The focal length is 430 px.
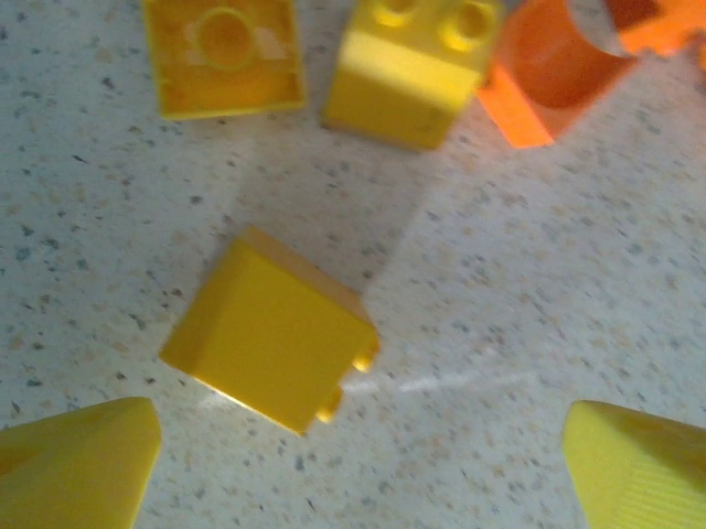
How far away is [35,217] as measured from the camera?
11.2cm

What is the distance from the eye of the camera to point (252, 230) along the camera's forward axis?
0.359ft

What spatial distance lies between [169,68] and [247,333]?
59 mm

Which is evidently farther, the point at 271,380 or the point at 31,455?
the point at 271,380

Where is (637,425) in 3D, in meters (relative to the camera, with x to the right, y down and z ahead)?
(0.051, 0.029, 0.076)

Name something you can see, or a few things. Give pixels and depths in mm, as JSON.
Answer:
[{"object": "yellow brick", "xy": [270, 336], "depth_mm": 94}]

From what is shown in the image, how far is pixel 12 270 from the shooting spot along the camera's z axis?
0.372 feet

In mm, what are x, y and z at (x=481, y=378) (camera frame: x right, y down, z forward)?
(42, 37, 140)

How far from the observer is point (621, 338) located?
0.14 meters

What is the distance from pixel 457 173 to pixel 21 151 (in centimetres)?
11.7

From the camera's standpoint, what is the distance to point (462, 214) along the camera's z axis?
0.13 meters

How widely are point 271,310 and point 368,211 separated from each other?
0.05 meters

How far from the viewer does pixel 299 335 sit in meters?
0.10

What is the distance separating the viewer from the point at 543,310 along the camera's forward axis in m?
0.14

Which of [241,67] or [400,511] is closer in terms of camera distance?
[241,67]

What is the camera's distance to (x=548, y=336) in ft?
0.46

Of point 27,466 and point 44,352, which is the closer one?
point 27,466

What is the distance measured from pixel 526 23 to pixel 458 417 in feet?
0.38
